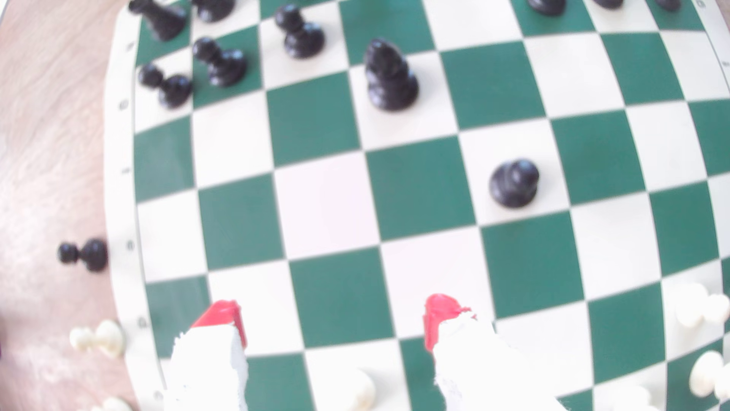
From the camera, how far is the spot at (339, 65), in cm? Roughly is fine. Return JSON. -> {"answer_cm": 19}
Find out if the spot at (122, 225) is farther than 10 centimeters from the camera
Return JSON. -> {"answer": true}
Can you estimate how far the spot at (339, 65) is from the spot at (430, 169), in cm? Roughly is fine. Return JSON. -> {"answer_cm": 6}
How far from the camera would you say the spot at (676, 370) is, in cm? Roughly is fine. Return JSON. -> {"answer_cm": 15}
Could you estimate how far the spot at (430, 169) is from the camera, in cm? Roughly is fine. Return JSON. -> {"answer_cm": 18}
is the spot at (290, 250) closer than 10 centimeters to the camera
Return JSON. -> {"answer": false}
